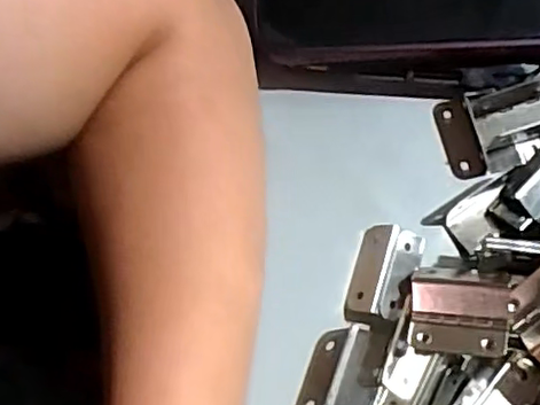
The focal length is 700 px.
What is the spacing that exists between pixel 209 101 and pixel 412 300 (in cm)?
12.2

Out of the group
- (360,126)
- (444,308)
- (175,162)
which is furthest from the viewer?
(360,126)

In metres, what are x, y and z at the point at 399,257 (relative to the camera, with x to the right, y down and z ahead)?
(0.058, 0.025, 0.312)

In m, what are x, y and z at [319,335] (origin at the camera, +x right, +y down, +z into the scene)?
(0.022, 0.059, 0.309)

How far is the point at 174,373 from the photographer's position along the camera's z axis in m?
0.257

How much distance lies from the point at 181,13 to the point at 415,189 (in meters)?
0.134

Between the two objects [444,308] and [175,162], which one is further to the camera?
[444,308]

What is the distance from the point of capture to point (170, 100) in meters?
0.261

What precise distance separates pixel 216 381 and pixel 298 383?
0.173 feet

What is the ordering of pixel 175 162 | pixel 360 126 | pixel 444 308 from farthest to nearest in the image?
pixel 360 126 > pixel 444 308 > pixel 175 162

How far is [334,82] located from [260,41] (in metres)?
0.041

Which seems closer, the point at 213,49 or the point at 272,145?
the point at 213,49

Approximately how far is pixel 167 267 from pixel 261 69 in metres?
0.112

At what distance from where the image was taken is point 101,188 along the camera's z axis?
0.265m

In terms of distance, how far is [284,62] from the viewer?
324 millimetres

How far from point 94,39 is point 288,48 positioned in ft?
0.315

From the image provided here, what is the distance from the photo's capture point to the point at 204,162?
264 mm

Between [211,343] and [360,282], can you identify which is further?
[360,282]

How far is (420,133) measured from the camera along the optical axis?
33.6 centimetres

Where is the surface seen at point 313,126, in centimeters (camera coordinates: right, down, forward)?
(2.1, -3.6, 33.5)

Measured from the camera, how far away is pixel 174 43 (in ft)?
0.869

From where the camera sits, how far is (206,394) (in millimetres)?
262

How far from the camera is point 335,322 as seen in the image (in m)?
0.310
